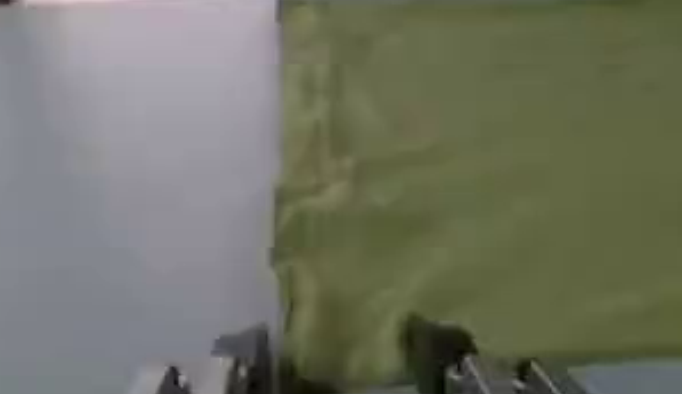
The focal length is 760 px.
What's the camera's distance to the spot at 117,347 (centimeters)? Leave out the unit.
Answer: 23.4
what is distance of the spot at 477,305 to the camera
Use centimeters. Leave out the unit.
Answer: 24.6
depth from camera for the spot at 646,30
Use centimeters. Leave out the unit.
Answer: 49.7
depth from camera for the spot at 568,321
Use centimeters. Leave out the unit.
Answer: 23.7
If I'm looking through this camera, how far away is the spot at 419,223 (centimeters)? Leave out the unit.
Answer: 29.0
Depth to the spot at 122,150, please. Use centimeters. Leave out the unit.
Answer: 36.2
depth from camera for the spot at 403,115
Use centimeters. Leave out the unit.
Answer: 37.9
